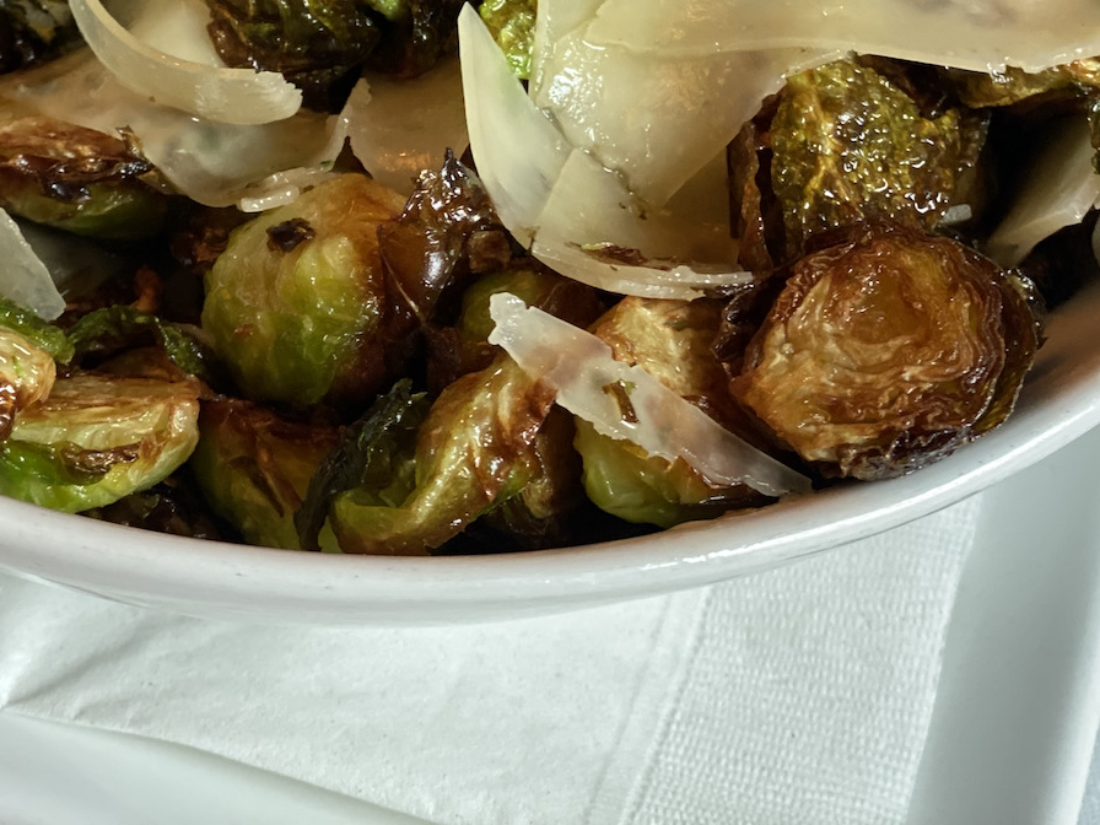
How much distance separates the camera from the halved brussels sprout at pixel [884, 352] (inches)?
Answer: 10.0 inches.
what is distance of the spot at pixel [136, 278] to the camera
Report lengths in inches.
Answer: 12.1 inches.
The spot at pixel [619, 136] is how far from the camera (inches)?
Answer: 11.3 inches.
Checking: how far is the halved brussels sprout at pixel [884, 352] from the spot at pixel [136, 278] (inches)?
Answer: 3.7 inches.
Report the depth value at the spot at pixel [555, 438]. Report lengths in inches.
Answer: 10.5 inches.
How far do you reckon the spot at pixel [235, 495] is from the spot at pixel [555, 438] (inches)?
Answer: 1.4 inches.
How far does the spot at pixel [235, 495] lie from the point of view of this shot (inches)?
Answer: 10.8 inches.
